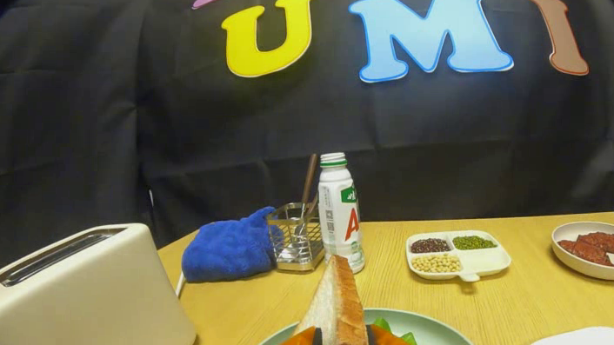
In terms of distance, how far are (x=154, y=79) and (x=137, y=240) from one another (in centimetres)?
93.7

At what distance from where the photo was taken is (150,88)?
0.920 meters

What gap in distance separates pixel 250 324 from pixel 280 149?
527 millimetres

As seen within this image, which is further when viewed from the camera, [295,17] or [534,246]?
[295,17]

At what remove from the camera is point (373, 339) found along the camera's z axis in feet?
0.342

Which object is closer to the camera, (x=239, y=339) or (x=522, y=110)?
(x=239, y=339)

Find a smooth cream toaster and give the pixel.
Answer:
(86, 319)

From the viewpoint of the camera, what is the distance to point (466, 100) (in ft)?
1.768

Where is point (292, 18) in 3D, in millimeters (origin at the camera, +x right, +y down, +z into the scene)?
(-55, -500, 690)

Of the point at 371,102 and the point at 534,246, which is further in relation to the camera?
the point at 371,102

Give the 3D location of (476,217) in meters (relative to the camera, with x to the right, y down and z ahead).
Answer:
(0.389, 0.108, 0.568)

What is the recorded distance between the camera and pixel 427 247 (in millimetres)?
434

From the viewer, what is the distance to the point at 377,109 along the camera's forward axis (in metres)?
0.626

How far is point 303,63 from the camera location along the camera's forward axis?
2.263 ft

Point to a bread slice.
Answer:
(338, 319)

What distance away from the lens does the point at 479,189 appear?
1.824 feet

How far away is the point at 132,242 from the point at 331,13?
733 millimetres

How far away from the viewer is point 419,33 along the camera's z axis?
0.556 m

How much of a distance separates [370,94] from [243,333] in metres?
0.593
